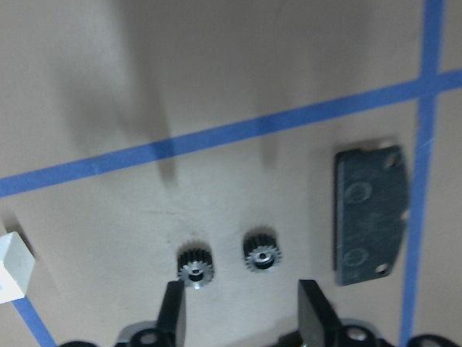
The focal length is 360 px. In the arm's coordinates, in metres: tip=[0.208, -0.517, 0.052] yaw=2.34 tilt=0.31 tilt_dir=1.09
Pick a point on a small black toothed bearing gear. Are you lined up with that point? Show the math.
Small black toothed bearing gear: pixel (262, 254)
Where the gripper would land: (225, 231)
Gap right in the image ≈ 0.021 m
Gap up in the image ≈ -0.016 m
Image right, in the arm's axes = (cos(yaw), sin(yaw)) = (cos(2.34), sin(2.34)) = (-0.696, 0.718)
Image up, in the arm's axes = (-sin(yaw), cos(yaw)) = (-0.718, -0.696)
Move = gap right × image right + gap up × image up = 0.021 × (-0.696, 0.718) + (-0.016) × (-0.718, -0.696) = (-0.003, 0.026) m
Goal = tip + move = (0.208, -0.517) + (-0.003, 0.026) = (0.205, -0.491) m
Length of the move = √((-0.003)² + 0.026²) = 0.026 m
Lined up (within 0.02 m)? 0.026 ≥ 0.02, so no
